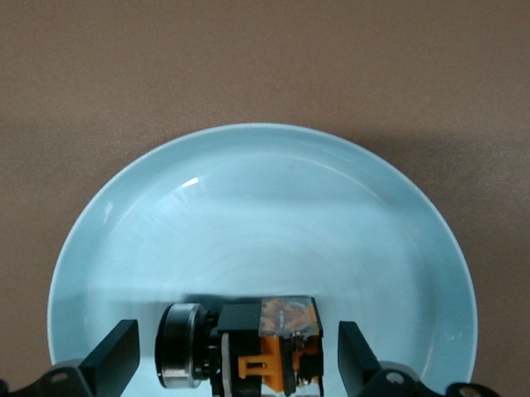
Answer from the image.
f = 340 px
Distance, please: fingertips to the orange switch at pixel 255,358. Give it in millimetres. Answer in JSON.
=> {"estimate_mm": 38}
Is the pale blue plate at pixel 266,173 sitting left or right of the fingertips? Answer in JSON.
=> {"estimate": "right"}
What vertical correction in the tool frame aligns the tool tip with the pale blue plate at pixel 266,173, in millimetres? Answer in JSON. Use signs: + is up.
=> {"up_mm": 80}
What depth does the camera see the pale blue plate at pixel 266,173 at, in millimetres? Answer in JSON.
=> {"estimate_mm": 147}
